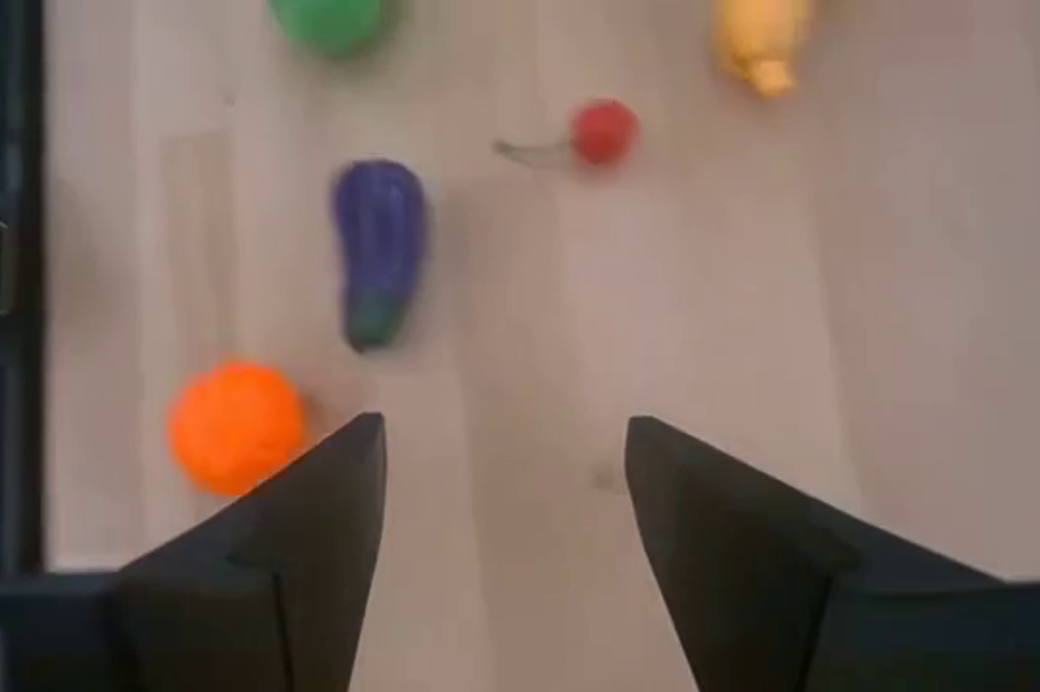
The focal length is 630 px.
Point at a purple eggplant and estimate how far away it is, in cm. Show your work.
Location: (377, 190)
Opposite edges: (379, 161), (379, 346)
Span in pixels = 346 - 161 = 185 px
True span ~ 7.0 cm
Distance from the camera = focal length * true span / span in pixels = 630 * 7.0 / 185 = 23.8 cm
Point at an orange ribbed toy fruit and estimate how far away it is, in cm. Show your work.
Location: (236, 412)
Opposite edges: (179, 463), (292, 388)
Span in pixels = sqrt((292 - 179)**2 + (463 - 388)**2) = 136 px
True span ~ 4.8 cm
Distance from the camera = focal length * true span / span in pixels = 630 * 4.8 / 136 = 22.2 cm
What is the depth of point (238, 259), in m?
0.28
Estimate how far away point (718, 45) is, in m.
0.26
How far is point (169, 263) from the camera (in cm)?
27.9
